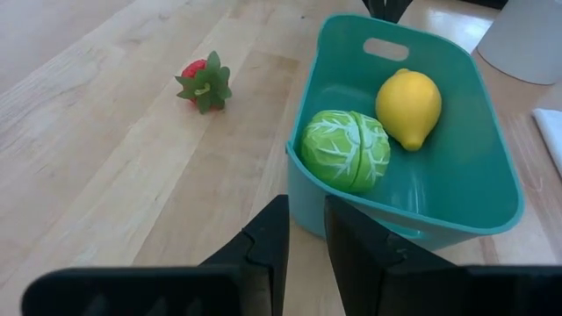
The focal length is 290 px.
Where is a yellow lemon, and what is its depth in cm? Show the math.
Position in the image: (408, 107)
Edge pixels: (380, 88), (435, 125)
Apparent size = sqrt((435 - 380)**2 + (125 - 88)**2) = 66 px
Real size ~ 4.5 cm
Depth = focal length * real size / apparent size = 290 * 4.5 / 66 = 19.8 cm
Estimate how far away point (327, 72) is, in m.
0.228
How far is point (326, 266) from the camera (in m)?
0.150
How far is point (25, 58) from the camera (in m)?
0.218
